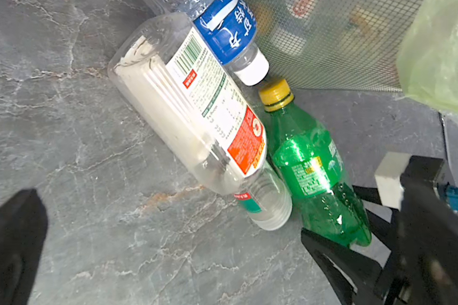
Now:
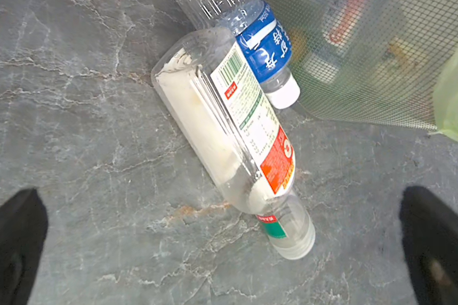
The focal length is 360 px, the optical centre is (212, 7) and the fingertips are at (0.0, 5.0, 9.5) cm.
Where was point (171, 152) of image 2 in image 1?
[139, 143]
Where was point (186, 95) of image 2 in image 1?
[146, 86]
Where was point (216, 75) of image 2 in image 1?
[173, 65]
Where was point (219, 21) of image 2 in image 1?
[177, 4]
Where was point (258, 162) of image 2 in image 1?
[225, 146]
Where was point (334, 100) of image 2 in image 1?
[304, 71]
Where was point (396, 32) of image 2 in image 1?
[357, 2]
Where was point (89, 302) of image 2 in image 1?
[64, 302]
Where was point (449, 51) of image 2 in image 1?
[409, 19]
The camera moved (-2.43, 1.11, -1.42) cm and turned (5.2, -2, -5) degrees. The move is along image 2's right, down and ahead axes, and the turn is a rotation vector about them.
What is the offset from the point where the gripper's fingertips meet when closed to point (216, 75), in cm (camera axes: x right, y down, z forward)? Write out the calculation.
In image 1: (173, 65)
Lens distortion: small
With the camera's turn undone = (173, 65) rotated by (-5.2, 2, 5) degrees = (179, 96)
Shift in x = 179 - 216 = -37 px
Pixels from centre = 179 - 212 = -33 px
Depth = (focal length × move right - pixels from centre × move ahead) / shift = (360 × (-2.43) - (-33) × (-1.42)) / (-37) = (-874.8 - 46.86) / (-37) = -921.66 / (-37) = 24.9 cm
Right of the camera ≈ 0.3 cm
Down from the camera ≈ 4.4 cm
From the fingertips = (right, down, depth) - fingertips = (0.3, 4.4, 24.9) - (0.0, 5.0, 9.5) = (0.3, -0.6, 15.4) cm
Between the fingers? no
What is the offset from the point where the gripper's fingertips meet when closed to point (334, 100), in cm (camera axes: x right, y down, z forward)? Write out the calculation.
In image 1: (304, 71)
Lens distortion: small
With the camera's turn undone = (304, 71) rotated by (-5.2, 2, 5) degrees = (312, 115)
Shift in x = 312 - 334 = -22 px
Pixels from centre = 312 - 212 = 100 px
Depth = (focal length × move right - pixels from centre × move ahead) / shift = (360 × (-2.43) - 100 × (-1.42)) / (-22) = (-874.8 - (-142)) / (-22) = -732.8 / (-22) = 33.3 cm
Right of the camera ≈ 11.2 cm
Down from the camera ≈ 8.1 cm
From the fingertips = (right, down, depth) - fingertips = (11.2, 8.1, 33.3) - (0.0, 5.0, 9.5) = (11.2, 3.1, 23.8) cm
Between the fingers? no
